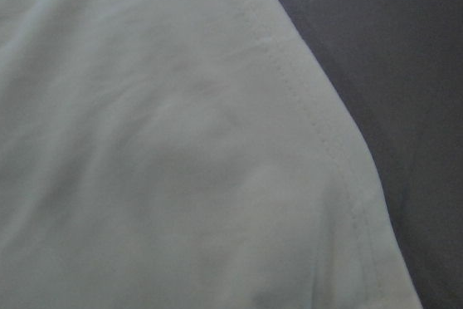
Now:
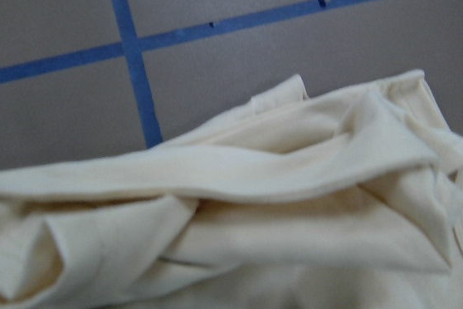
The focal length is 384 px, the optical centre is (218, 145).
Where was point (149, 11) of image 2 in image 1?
out of view
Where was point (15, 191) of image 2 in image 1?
out of view
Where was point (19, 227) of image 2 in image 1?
out of view
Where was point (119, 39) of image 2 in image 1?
out of view
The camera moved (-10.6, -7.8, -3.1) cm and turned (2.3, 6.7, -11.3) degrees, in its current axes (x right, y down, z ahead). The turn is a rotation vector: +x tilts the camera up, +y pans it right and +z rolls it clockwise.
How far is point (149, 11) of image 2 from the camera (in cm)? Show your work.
Match in image 1: out of view, so can't triangulate
Depth by eye ≈ 24.5 cm
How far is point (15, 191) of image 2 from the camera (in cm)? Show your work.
Match in image 1: out of view, so can't triangulate
Depth by eye ≈ 15.2 cm
